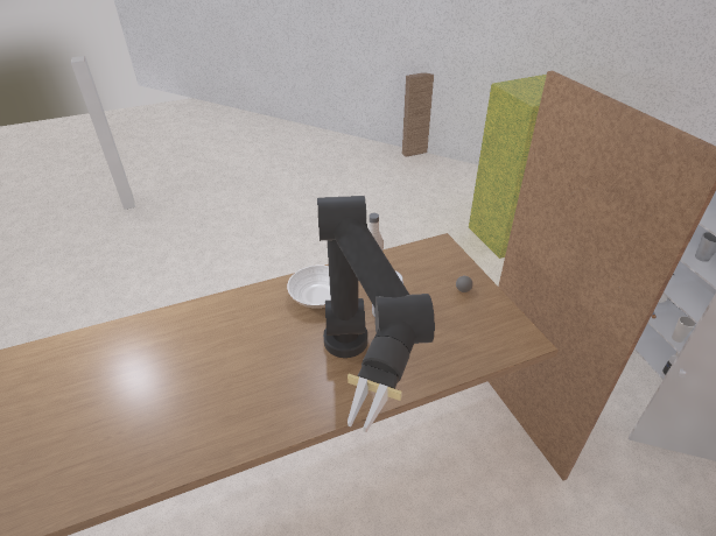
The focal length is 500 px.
1. what's the real distance the spot at pixel <507, 446> to the bowl at pixel <310, 287>
[cm]
Around 121 centimetres.
2. From the camera, how far is the bowl at pixel <310, 287> (cm)?
Around 156 centimetres.
3. Measure how far the spot at pixel <399, 293> and the spot at pixel <380, 298> are from each other. [cm]
Around 4 centimetres.
4. What's the z-distance of the spot at pixel <461, 284> from the camera (cm)?
Around 151 centimetres.
5. What is the range offset of the spot at pixel <507, 446> behind the spot at pixel <380, 298> (cm)?
Around 122 centimetres.
